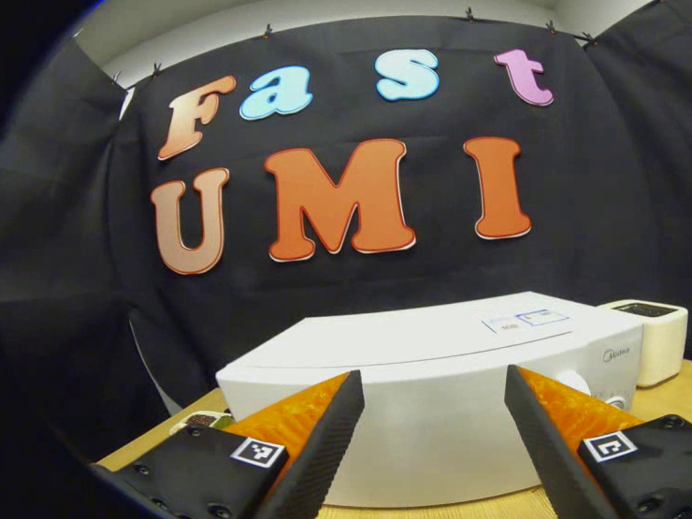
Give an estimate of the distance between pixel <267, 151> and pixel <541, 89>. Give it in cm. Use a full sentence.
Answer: The distance of pixel <267, 151> from pixel <541, 89> is about 83.1 centimetres.
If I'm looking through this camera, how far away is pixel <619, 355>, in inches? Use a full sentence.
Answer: The camera is separated from pixel <619, 355> by 6.7 inches.
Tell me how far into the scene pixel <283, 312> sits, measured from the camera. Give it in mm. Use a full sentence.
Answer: The estimated depth of pixel <283, 312> from the camera is 744 millimetres.
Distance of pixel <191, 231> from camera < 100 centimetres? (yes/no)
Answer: yes
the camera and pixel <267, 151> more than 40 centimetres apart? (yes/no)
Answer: yes
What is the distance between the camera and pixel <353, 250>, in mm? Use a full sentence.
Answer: Measured from the camera, pixel <353, 250> is 712 millimetres away.
